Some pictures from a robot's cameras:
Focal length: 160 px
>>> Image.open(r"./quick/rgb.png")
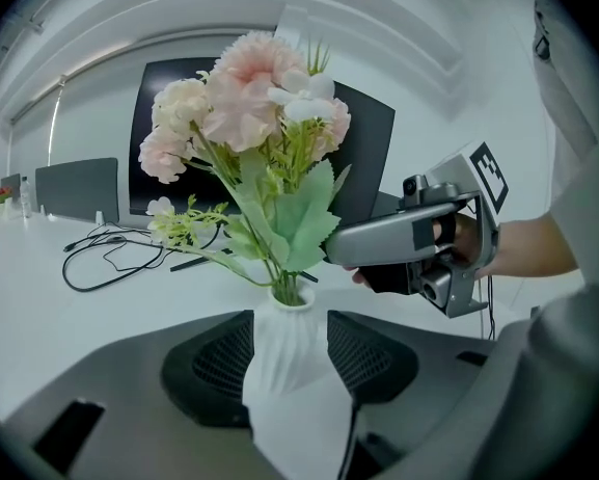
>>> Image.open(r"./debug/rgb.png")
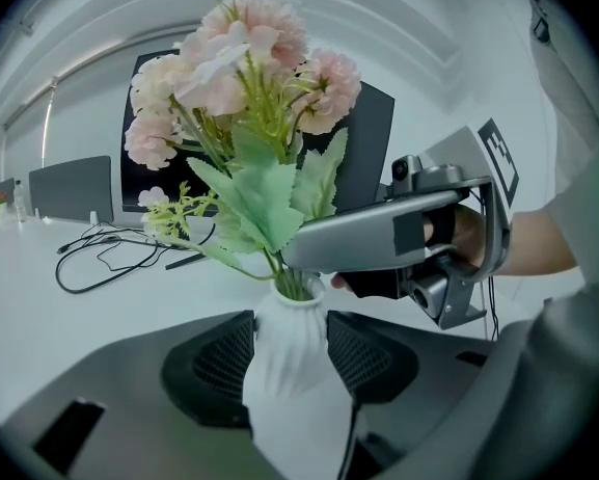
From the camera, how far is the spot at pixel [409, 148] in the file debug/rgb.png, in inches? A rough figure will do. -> 23
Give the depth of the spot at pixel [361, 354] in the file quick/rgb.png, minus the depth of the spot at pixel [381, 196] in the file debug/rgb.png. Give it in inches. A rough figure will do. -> -18
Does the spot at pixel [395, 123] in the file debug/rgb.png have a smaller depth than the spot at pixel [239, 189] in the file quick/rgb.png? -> no
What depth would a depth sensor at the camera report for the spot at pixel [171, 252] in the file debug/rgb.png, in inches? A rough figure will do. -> 12
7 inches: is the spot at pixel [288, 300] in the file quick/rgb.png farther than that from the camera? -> no
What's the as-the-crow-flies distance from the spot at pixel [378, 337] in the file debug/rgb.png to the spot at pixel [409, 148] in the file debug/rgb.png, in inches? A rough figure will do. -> 33
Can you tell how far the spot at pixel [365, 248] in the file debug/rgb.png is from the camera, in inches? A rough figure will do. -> 3
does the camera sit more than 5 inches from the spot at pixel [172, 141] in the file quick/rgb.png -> no
